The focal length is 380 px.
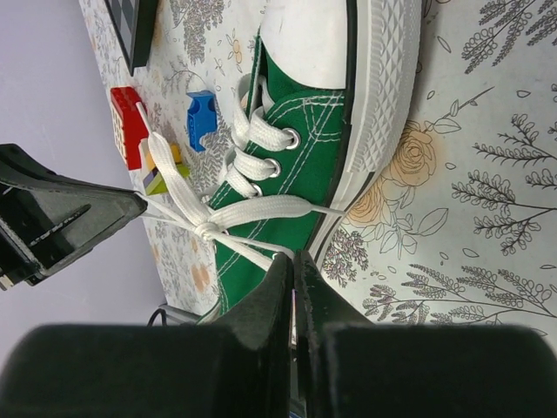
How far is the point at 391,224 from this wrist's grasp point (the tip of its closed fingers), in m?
0.063

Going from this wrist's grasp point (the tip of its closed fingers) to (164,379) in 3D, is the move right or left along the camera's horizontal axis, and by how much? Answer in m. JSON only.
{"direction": "left", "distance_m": 0.016}

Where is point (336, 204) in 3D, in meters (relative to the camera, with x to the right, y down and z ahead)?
(0.028, -0.002, 0.180)

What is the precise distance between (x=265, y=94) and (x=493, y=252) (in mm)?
125

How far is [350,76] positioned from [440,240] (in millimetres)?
81

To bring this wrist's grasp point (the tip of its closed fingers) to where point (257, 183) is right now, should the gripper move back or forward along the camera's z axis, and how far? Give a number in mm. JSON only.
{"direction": "forward", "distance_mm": 37}

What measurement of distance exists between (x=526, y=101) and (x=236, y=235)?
133mm

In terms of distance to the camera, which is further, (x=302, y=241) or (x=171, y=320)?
(x=171, y=320)

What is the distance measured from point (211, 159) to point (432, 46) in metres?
0.252

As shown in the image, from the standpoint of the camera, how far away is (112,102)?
0.541 metres

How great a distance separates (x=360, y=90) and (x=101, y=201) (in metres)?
0.207

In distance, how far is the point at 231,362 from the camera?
0.036m

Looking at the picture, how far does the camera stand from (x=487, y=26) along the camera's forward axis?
12.6cm

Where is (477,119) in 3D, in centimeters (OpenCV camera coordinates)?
(7.4, -3.3, 13.6)

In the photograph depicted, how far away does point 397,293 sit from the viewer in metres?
0.194

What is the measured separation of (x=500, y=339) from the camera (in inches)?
1.26

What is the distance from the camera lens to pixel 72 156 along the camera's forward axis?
782 millimetres

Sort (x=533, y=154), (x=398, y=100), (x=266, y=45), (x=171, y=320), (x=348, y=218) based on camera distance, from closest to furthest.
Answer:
(x=533, y=154), (x=398, y=100), (x=266, y=45), (x=348, y=218), (x=171, y=320)

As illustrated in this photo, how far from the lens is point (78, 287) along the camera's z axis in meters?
0.757

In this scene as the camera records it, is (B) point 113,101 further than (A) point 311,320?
Yes

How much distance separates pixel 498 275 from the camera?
143 millimetres

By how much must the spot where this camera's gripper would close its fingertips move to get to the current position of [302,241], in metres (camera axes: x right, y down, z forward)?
(0.005, -0.003, 0.043)

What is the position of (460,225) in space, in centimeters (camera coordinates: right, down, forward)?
(7.6, 0.7, 15.3)

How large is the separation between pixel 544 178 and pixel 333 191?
82 millimetres

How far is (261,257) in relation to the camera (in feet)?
0.567

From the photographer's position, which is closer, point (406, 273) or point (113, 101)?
point (406, 273)

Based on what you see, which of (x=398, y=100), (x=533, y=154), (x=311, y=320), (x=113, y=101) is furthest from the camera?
(x=113, y=101)
